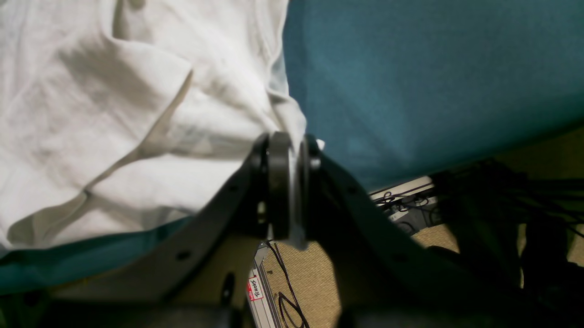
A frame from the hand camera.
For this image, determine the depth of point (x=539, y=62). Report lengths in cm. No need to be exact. 13
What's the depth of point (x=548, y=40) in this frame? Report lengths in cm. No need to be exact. 13
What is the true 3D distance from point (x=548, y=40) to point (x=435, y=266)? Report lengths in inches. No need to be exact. 6
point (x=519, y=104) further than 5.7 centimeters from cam Yes
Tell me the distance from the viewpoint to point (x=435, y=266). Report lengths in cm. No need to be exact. 5
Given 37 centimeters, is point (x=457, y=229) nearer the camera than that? No
